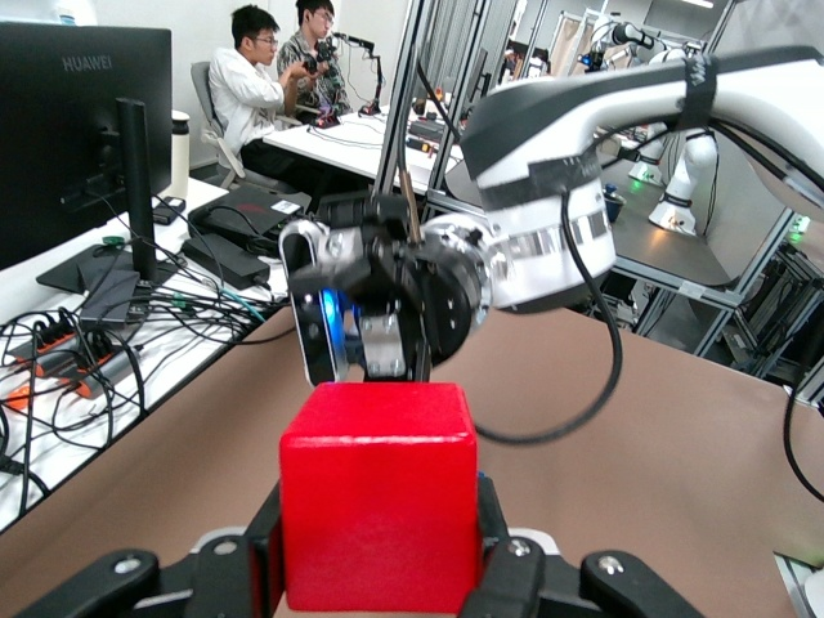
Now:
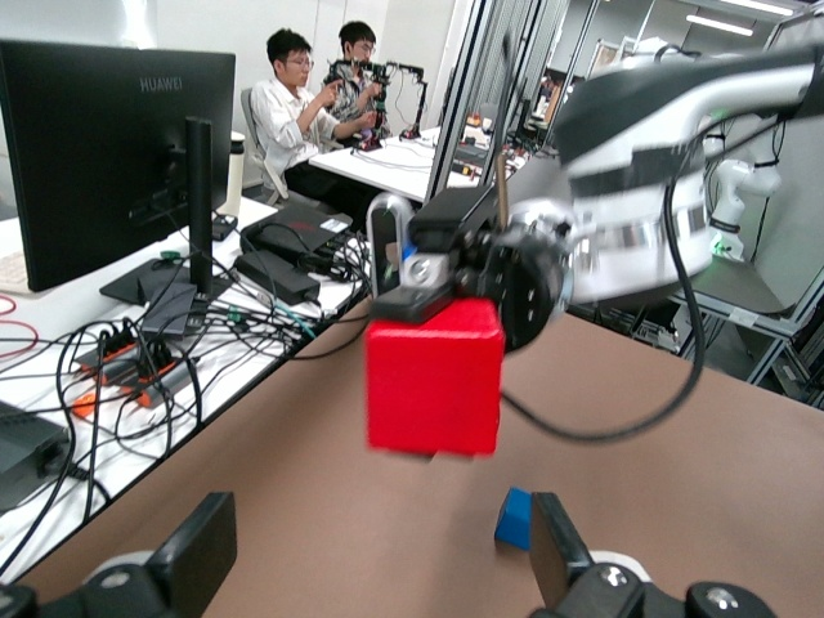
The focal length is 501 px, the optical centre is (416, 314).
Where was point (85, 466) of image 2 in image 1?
[20, 460]
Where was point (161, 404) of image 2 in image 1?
[102, 395]
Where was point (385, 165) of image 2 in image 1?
[342, 142]
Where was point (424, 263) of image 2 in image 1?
moved
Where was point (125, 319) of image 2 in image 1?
[61, 309]
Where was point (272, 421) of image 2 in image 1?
[217, 407]
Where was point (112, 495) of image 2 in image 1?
[50, 487]
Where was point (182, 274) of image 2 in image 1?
[123, 261]
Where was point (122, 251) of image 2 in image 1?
[57, 239]
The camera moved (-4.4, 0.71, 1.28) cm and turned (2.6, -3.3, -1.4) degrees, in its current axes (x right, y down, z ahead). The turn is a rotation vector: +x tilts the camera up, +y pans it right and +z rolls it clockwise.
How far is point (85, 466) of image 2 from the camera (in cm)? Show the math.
Same point in image 1: (20, 460)
Lens distortion: small
Corrected for the turn = (20, 460) rotated by (-2.6, 3.3, 1.4) degrees = (56, 469)
Shift in x = 56 − 85 = -29 px
Pixels from centre = 56 − 416 = -360 px
Depth = (focal length × move right − pixels from centre × move ahead) ÷ shift = (501 × (-4.4) − (-360) × 1.28) ÷ (-29) = (-2204.4 − (-460.8)) ÷ (-29) = -1743.6 ÷ (-29) = 60.1 cm
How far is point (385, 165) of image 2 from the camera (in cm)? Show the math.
Same point in image 1: (342, 142)
Lens distortion: small
Corrected for the turn = (342, 142) rotated by (-2.6, 3.3, 1.4) degrees = (376, 167)
Shift in x = 376 − 385 = -9 px, too small to triangulate
Estimated depth ≈ 252.7 cm
